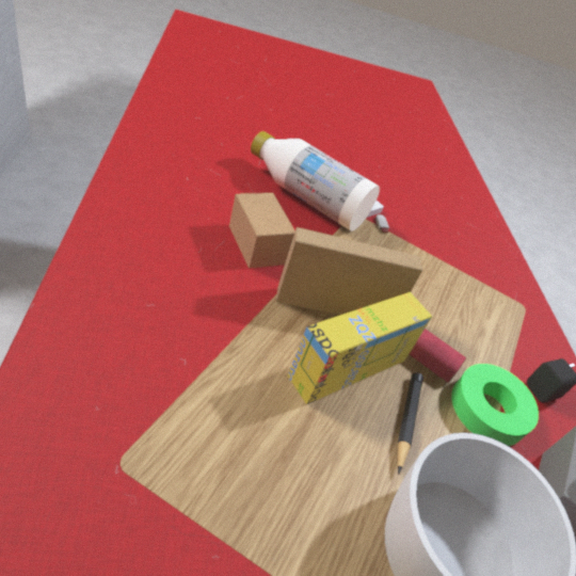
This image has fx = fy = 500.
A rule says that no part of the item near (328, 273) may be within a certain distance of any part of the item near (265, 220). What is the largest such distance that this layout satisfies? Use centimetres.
2.9

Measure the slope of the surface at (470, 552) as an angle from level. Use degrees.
0

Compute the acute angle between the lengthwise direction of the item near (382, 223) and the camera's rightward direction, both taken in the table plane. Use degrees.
84

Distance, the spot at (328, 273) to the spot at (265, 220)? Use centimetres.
8.8

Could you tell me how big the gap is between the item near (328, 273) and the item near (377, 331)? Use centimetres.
1.8

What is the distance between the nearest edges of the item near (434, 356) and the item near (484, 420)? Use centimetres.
0.5

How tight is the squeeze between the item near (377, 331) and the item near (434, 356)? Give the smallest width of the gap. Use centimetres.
0.6

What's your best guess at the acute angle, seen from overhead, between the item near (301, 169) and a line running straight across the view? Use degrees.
36

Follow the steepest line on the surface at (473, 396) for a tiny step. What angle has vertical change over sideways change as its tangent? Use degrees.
0

